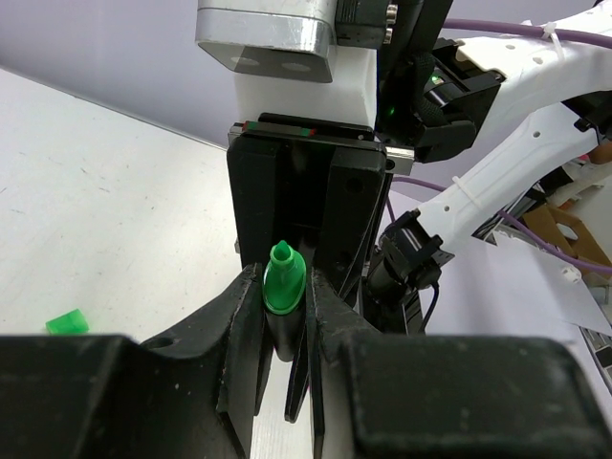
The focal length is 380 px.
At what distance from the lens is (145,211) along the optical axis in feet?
1.702

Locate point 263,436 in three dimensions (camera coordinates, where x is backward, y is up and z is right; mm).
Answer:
(-378, -206, -36)

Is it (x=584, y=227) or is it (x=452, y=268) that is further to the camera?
(x=584, y=227)

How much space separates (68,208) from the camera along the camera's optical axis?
474 mm

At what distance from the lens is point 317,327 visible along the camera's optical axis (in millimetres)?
86

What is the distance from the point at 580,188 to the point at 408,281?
66.13 inches

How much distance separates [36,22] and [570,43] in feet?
2.433

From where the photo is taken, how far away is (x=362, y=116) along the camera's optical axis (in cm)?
15.1

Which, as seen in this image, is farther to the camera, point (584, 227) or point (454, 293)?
point (584, 227)

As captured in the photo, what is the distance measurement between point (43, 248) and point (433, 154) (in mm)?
426

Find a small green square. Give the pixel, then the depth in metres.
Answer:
(67, 321), 0.369 metres

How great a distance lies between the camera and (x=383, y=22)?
0.114m

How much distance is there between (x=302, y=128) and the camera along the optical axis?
0.155 metres

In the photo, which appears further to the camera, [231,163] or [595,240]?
[595,240]

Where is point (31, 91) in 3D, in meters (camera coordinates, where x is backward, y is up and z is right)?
(-0.598, 0.229, -0.431)

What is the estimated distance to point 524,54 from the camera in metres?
0.272

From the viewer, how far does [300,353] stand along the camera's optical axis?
0.162 metres

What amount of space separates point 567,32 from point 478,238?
0.590 meters
